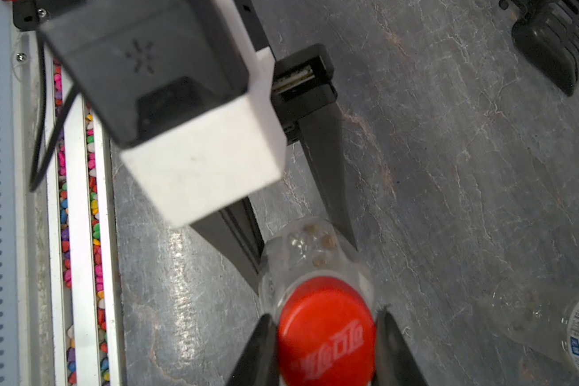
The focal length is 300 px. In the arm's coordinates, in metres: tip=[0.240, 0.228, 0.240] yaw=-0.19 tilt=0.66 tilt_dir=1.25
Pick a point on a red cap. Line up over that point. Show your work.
Red cap: at (325, 348)
Going straight down, the gripper lands at: (323, 334)
Error right in the picture ≈ 0.000 m
Error up in the picture ≈ 0.000 m
Picture right, in the arm's axes = (cos(yaw), sin(yaw)) = (cos(-0.19), sin(-0.19)) = (0.982, -0.189)
Picture up, in the arm's axes = (-sin(yaw), cos(yaw)) = (0.189, 0.982)
Move = error right · picture right + error up · picture up = 0.000 · (0.982, -0.189) + 0.000 · (0.189, 0.982) = (0.000, 0.000) m
New position = tip + move = (0.240, 0.228) + (0.000, 0.000) = (0.240, 0.228) m
Length of the move = √(0.000² + 0.000²) = 0.000 m
Lined up before the move (within 0.02 m)? 0.000 < 0.02, so yes
